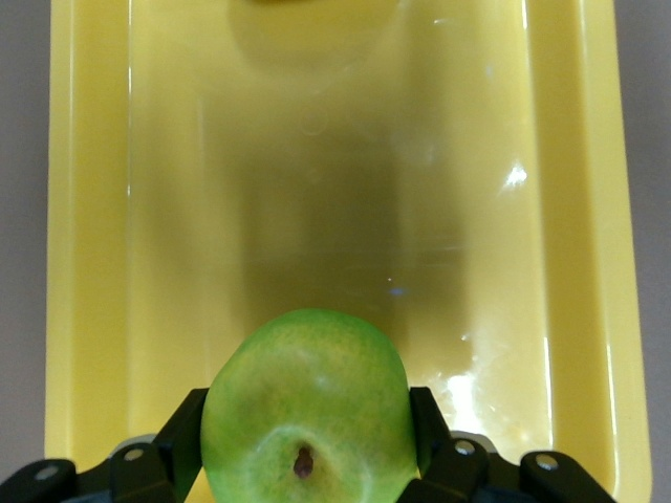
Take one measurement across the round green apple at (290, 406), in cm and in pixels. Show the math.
True size ≈ 6.8 cm
Endpoints: (204, 406), (409, 406)
Apparent size = 409 - 204 = 205 px
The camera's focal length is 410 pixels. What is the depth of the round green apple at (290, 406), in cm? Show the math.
Depth = focal length · true size / apparent size = 410 · 6.8 / 205 = 13.6 cm
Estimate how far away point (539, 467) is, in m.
0.098
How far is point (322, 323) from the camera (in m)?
0.138
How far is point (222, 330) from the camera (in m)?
0.212
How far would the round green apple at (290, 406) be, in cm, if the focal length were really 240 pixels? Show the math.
Depth = focal length · true size / apparent size = 240 · 6.8 / 205 = 8.0 cm
